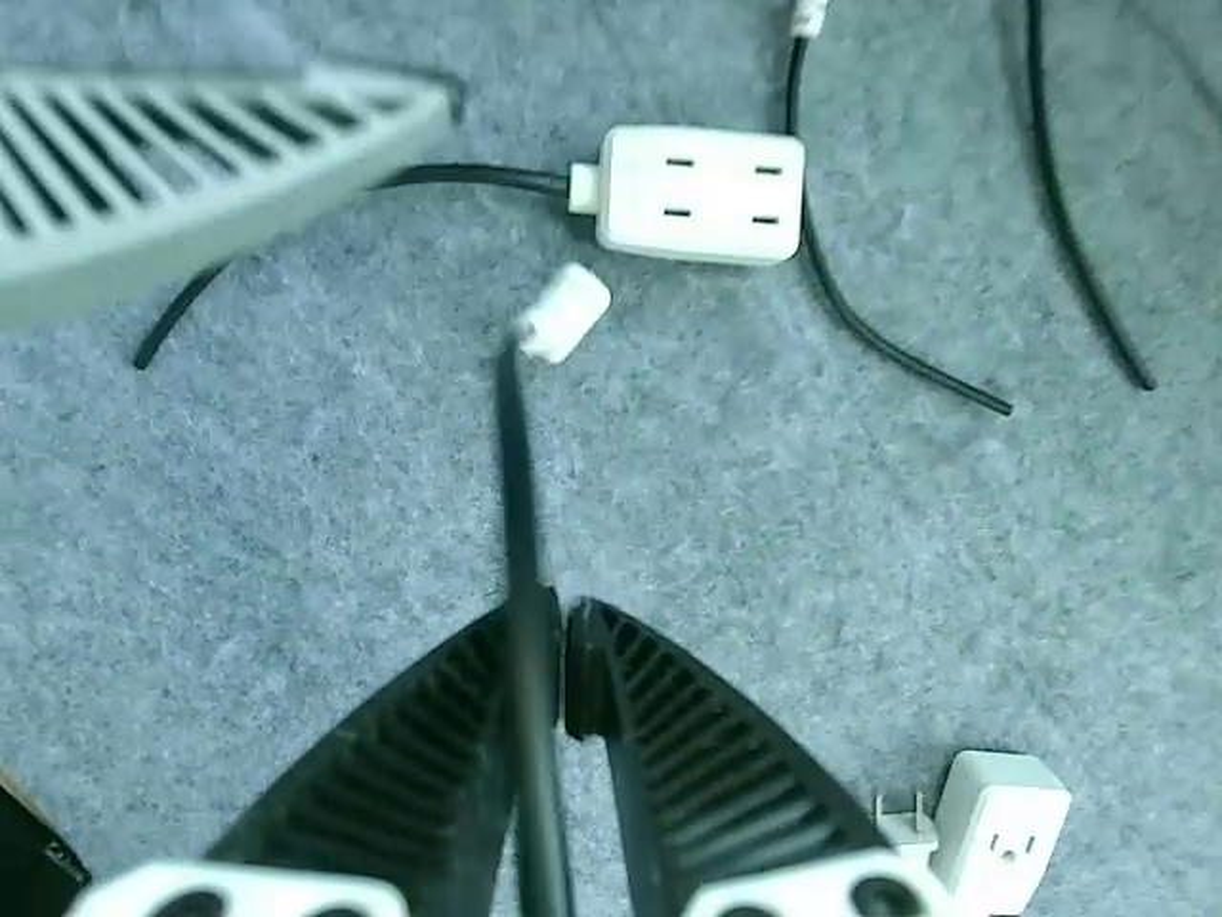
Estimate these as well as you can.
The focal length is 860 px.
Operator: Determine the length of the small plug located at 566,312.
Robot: around 27 mm
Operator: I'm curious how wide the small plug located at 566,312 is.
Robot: around 15 mm
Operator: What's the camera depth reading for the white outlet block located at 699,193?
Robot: around 207 mm
